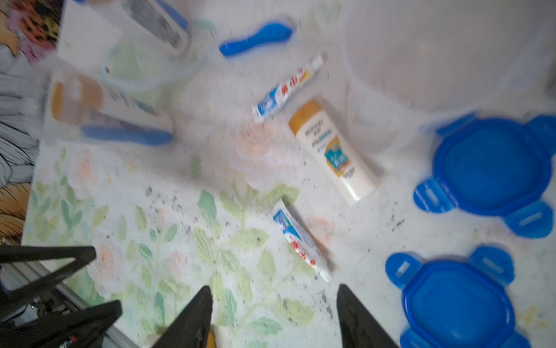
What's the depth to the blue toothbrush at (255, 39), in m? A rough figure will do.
0.26 metres

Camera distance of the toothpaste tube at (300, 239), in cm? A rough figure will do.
24 centimetres

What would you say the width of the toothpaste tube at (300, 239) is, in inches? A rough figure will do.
1 inch

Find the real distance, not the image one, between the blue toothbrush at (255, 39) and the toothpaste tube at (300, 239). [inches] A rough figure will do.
10 inches

